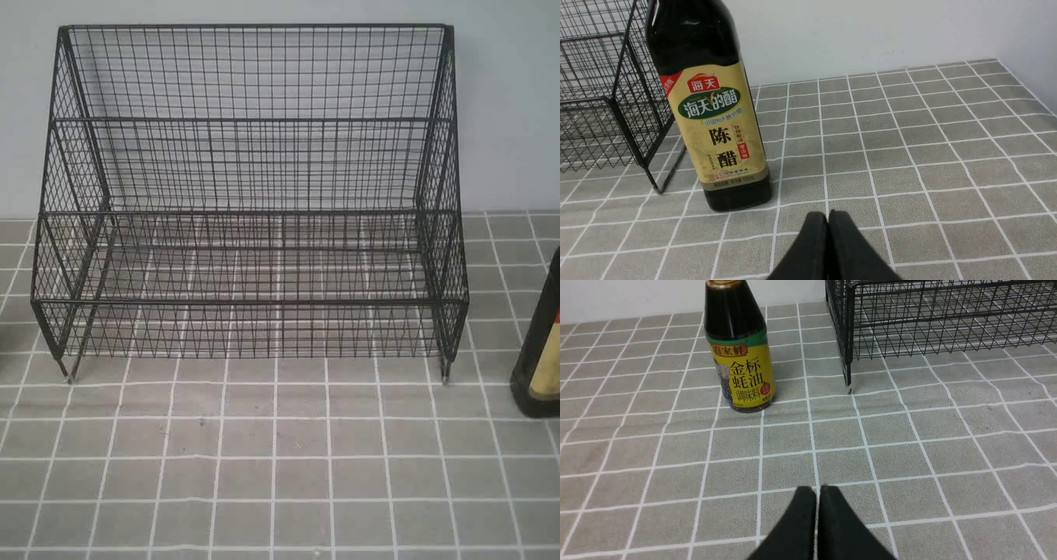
Prompt: How far into the scene is the side wall at 1033,42, counting from the camera? In inches, please. Digits only.
Response: 21.9

Prompt: Need to know if point 902,75 is further from the camera than point 705,219.
Response: yes

Prompt: How much more depth does point 988,91 have than point 740,80? In inches, please. Digits only.
Response: 7.5

Prompt: Going by depth from the camera, is point 911,223 the nearer one relative to point 799,138?
Response: yes

Prompt: I want to know how far point 911,223 is from the side wall at 1033,42. In inches, please. Digits only.
Response: 16.5

